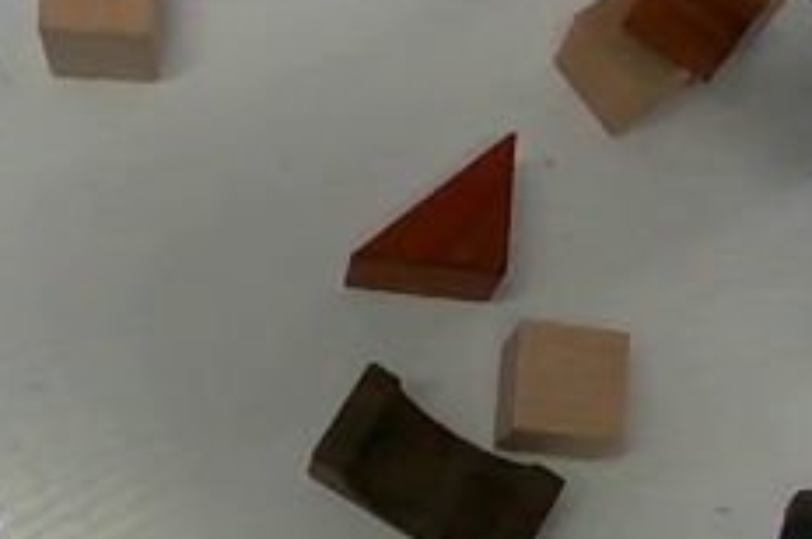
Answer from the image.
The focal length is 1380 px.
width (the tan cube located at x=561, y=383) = 3.3 centimetres
